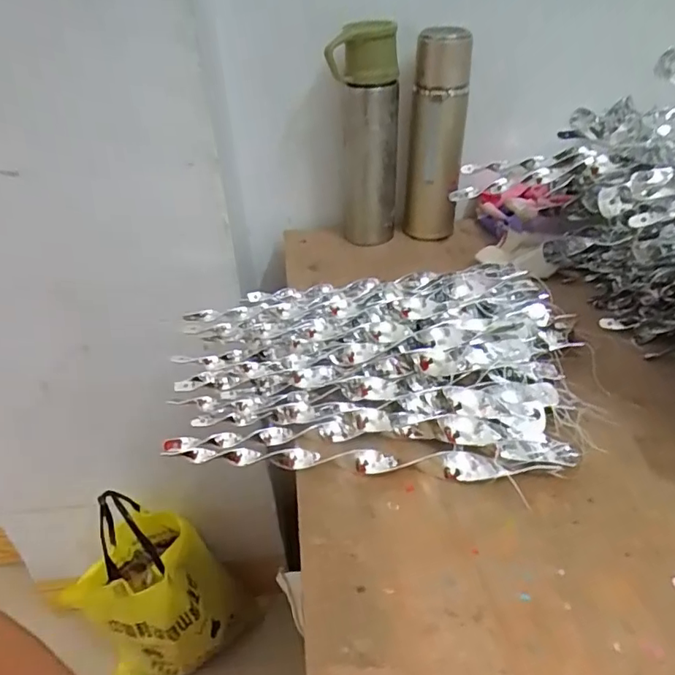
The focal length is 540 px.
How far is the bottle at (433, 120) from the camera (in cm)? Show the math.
Endpoints: (446, 27), (428, 241)
Physical size ≈ 26.1 cm
Size in pixels = √((446 − 428)² + (241 − 27)²) = 215 px
Distance from the camera = focal length × physical size ÷ size in pixels = 540 × 26.1 ÷ 215 = 65.6 cm
